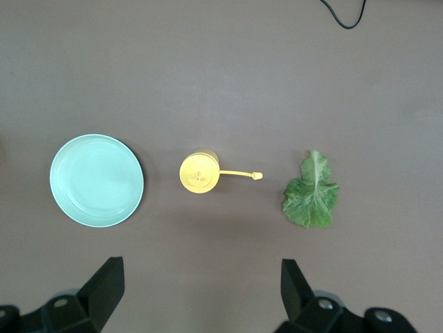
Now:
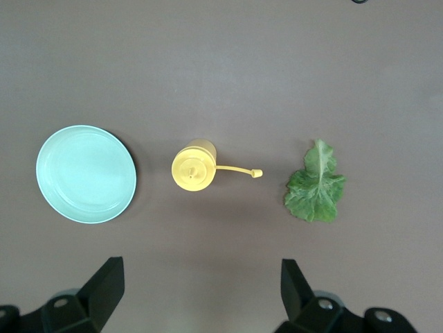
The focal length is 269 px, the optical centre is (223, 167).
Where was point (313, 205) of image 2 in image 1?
[310, 211]
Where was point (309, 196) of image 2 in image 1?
[305, 203]
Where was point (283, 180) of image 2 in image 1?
[281, 188]
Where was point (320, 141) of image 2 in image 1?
[315, 151]
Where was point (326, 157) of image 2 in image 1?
[321, 166]
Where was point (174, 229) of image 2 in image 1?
[178, 234]
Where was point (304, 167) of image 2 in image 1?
[301, 175]
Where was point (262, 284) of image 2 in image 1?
[261, 288]
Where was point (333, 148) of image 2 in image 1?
[327, 158]
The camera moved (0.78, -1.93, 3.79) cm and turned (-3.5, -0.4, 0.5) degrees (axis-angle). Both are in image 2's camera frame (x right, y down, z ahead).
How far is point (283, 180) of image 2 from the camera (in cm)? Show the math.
Same point in image 1: (281, 188)
Lens distortion: small
Without the rotation = (281, 188) rotated by (3.5, 0.4, -0.5) degrees = (283, 171)
Parallax in y = 171 - 180 = -9 px, too small to triangulate
Estimated depth ≈ 54.9 cm
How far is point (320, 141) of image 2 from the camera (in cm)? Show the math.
Same point in image 1: (315, 151)
Lens distortion: small
Without the rotation = (315, 151) rotated by (3.5, 0.4, -0.5) degrees = (317, 134)
Parallax in y = 134 - 141 = -7 px, too small to triangulate
Estimated depth ≈ 50.8 cm
